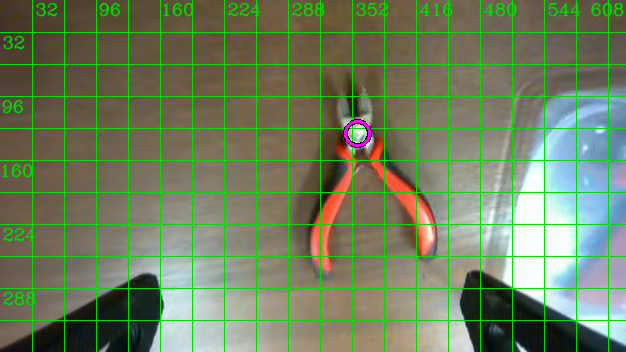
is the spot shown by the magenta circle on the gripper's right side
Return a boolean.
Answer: True
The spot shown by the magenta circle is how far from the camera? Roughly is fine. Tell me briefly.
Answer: Around 16 centimetres.
